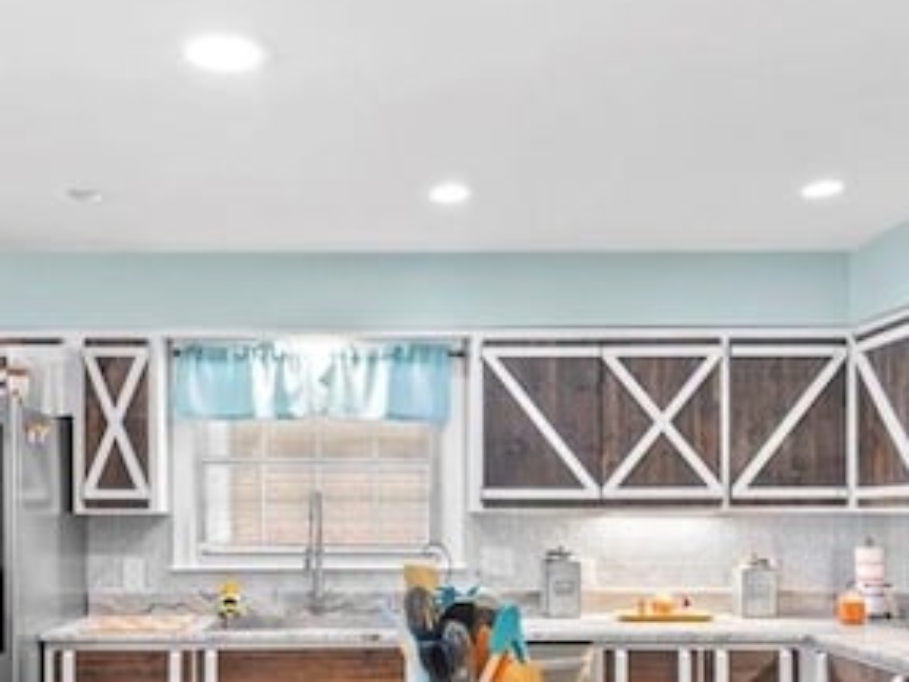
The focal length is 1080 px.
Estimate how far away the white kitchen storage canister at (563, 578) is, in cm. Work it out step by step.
Endpoints: (560, 546), (560, 618)
True size ≈ 30.7 cm
Apparent size = 618 − 546 = 72 px
Depth = focal length × true size / apparent size = 1080 × 30.7 / 72 = 460.5 cm
